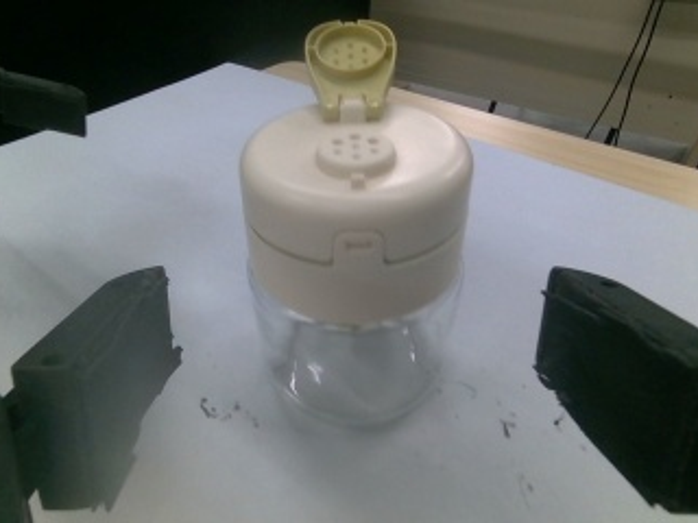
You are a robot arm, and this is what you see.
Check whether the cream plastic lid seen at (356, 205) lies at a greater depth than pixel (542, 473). no
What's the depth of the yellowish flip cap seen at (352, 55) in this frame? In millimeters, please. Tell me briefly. About 177 mm.
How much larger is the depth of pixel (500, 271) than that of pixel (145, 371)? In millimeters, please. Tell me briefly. 200 mm farther.
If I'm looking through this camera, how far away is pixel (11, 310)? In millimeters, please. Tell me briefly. Approximately 255 mm.
